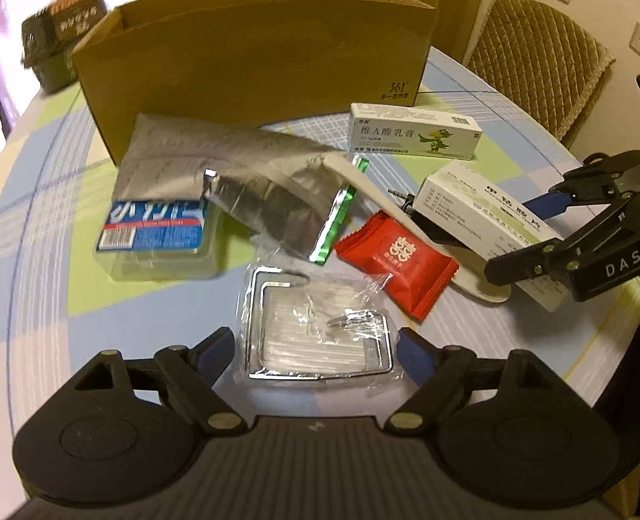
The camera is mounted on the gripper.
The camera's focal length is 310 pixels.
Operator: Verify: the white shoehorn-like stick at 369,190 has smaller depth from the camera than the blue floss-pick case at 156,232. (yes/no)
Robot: No
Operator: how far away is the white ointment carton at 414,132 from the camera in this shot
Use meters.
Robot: Approximately 0.249 m
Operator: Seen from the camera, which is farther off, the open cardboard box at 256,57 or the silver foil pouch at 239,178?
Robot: The open cardboard box
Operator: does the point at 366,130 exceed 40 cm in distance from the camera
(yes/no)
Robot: No
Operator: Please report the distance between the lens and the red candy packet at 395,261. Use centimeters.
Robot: Approximately 18.2 cm
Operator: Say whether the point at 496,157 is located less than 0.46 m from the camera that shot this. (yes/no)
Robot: Yes
